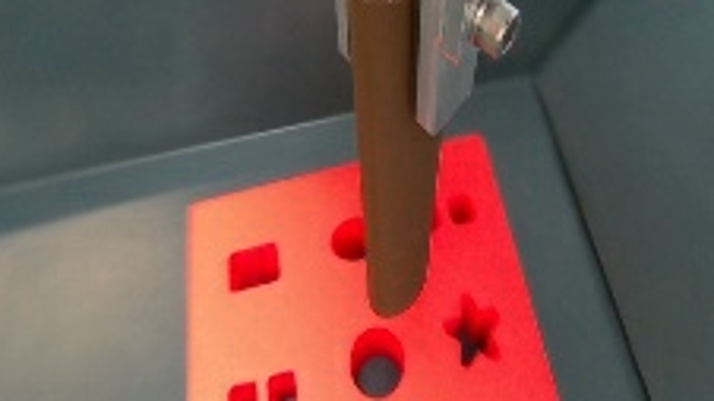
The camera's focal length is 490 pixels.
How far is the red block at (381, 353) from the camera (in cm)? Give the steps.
True span ≈ 22.8 cm
Opposite edges: (191, 353), (544, 353)
Span in the image = 544 - 191 = 353 px
Depth = focal length · true span / span in the image = 490 · 22.8 / 353 = 31.6 cm
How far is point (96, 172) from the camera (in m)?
0.436
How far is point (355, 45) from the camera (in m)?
0.127
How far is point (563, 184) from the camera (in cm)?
42.5
